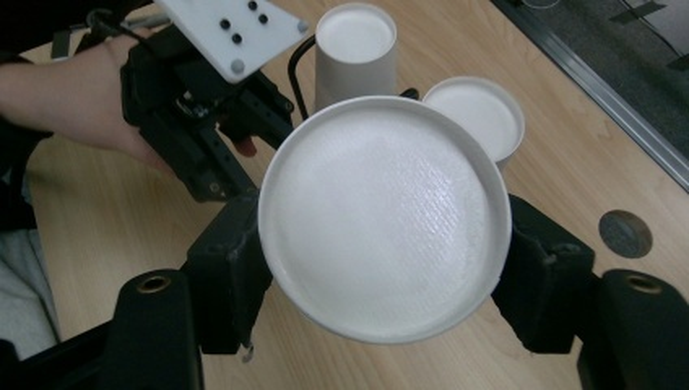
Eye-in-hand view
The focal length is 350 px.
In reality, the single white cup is 0.055 meters wide.
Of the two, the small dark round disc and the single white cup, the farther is the small dark round disc.
